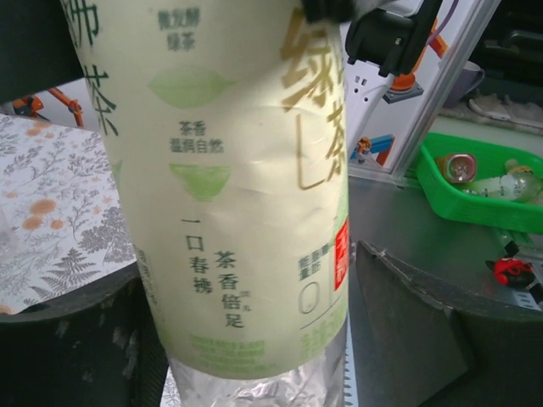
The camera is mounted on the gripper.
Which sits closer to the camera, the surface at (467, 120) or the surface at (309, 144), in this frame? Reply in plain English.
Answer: The surface at (309, 144) is nearer.
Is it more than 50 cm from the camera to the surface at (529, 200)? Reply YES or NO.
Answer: YES
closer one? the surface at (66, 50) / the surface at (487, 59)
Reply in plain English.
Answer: The surface at (66, 50) is closer to the camera.
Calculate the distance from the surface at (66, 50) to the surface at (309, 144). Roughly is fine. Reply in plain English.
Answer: Estimated: 5 cm.
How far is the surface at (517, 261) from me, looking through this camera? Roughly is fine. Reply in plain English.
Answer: The depth is 63 cm.
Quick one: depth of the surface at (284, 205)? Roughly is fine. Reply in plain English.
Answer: 7 cm or so.
